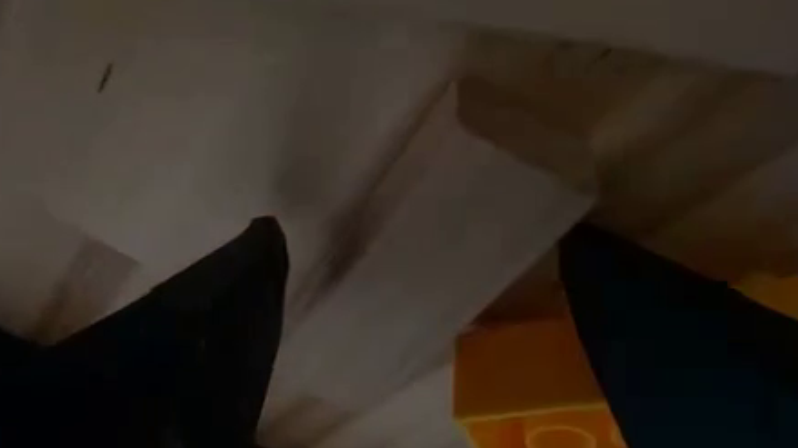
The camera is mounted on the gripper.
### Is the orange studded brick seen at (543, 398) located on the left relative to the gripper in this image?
no

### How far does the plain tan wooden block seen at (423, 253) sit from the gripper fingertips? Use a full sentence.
The plain tan wooden block seen at (423, 253) is located 0.3 centimetres from the end effector's fingertips.

